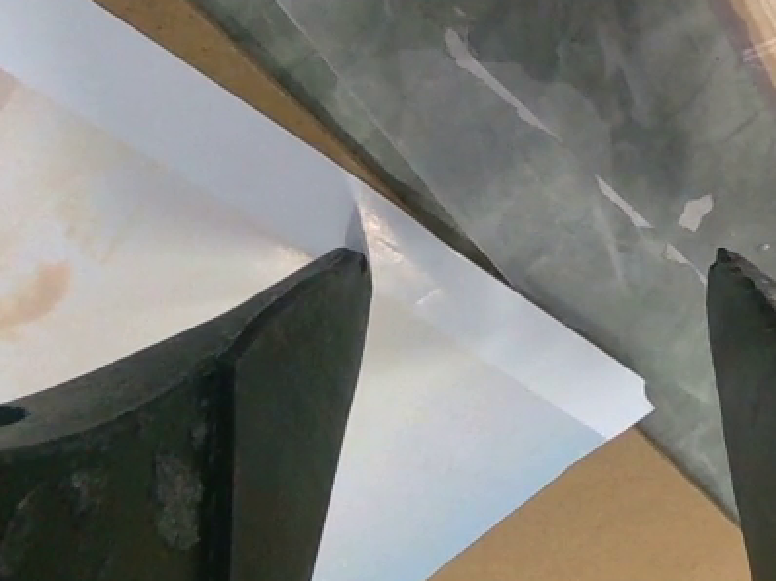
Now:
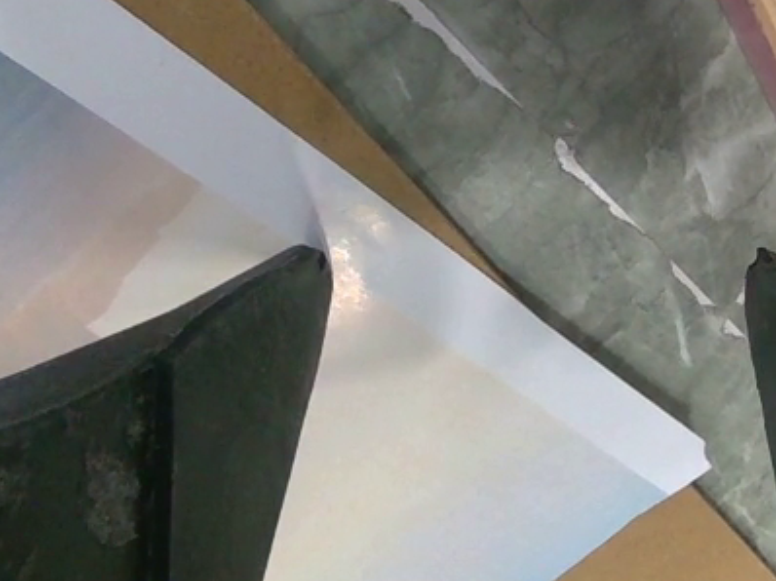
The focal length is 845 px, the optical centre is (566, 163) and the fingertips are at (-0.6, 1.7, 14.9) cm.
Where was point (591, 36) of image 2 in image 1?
out of view
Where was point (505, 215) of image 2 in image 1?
[394, 120]
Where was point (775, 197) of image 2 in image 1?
[714, 102]
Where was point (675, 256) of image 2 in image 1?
[601, 169]
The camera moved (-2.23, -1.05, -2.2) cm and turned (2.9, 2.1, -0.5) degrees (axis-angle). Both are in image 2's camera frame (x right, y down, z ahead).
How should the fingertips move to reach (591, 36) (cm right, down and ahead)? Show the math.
In image 1: out of view, so can't triangulate
Depth: about 14.9 cm
Right of the camera = (x - centre x) * depth / focal length = (591 - 566) * 14.9 / 845 = 0.4 cm
Down from the camera = (y - centre y) * depth / focal length = (36 - 163) * 14.9 / 845 = -2.2 cm
Offset = (right, down, depth) - fingertips = (0.4, -2.2, 14.9) - (-0.6, 1.7, 14.9) = (1.0, -3.9, 0.0) cm
Between the fingers? no
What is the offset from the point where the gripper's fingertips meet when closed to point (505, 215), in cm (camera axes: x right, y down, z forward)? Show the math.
In image 1: (394, 120)
Lens distortion: small
Without the rotation = (394, 120) rotated by (-2.9, -2.1, 0.5) degrees = (362, 161)
Disparity in x = 362 - 505 = -143 px
Pixels from centre = 362 - 566 = -204 px
Depth = (focal length * move right - pixels from centre * move ahead) / disparity = (845 * (-2.23) - (-204) * (-2.2)) / (-143) = (-1884.35 - 448.8) / (-143) = -2333.15 / (-143) = 16.3 cm
Right of the camera = (x - centre x) * depth / focal length = (505 - 566) * 16.3 / 845 = -1.2 cm
Down from the camera = (y - centre y) * depth / focal length = (215 - 163) * 16.3 / 845 = 1.0 cm
Offset = (right, down, depth) - fingertips = (-1.2, 1.0, 16.3) - (-0.6, 1.7, 14.9) = (-0.6, -0.7, 1.4) cm
Between the fingers? maybe
